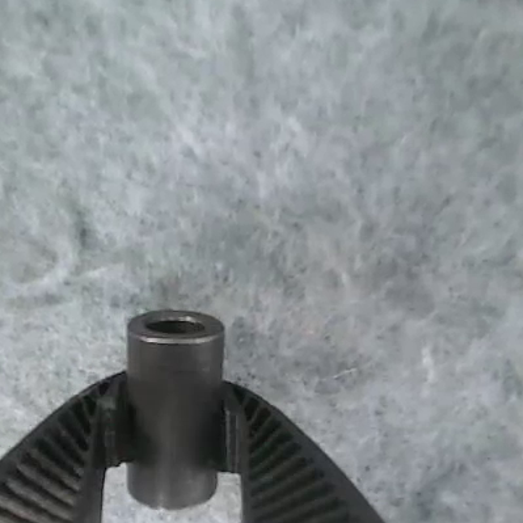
Operator: Is the dark cylindrical metal sleeve's width under 0.3 inches? Return JSON.
Robot: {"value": false}
Operator: Please tell me the depth of the dark cylindrical metal sleeve as seen from the camera. [inches] Return JSON.
Robot: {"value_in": 4.3}
Operator: What is the real-world size of the dark cylindrical metal sleeve at its longest in inches? Return JSON.
Robot: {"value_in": 1.5}
